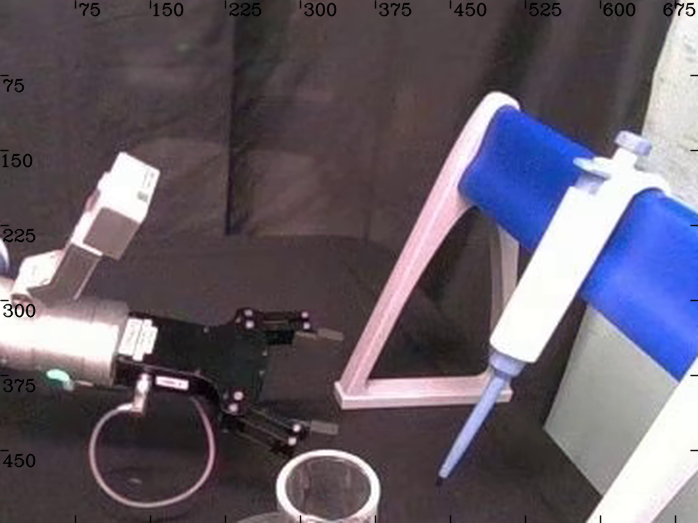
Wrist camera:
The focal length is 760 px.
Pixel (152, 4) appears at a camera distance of 787 mm.
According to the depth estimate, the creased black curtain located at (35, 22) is 758 mm from the camera.
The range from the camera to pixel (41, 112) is 801 mm.
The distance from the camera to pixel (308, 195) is 956 mm.
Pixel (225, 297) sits 806 mm from the camera.
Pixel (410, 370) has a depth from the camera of 731 mm.
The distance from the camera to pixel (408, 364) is 741 mm.
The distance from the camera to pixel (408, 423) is 655 mm.
